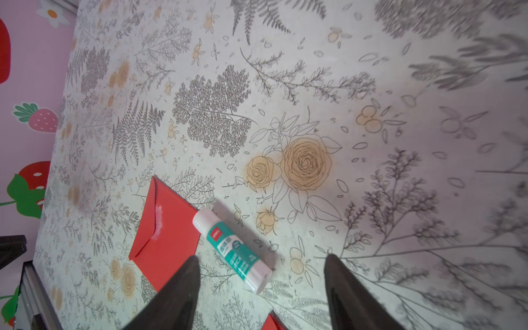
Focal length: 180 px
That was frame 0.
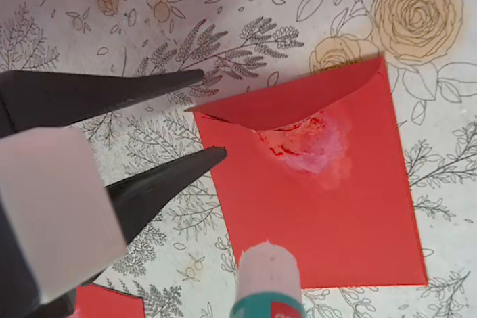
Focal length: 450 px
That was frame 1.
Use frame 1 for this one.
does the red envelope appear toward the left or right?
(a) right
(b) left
(a)
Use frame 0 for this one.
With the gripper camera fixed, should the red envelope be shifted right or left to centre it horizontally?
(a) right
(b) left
(a)
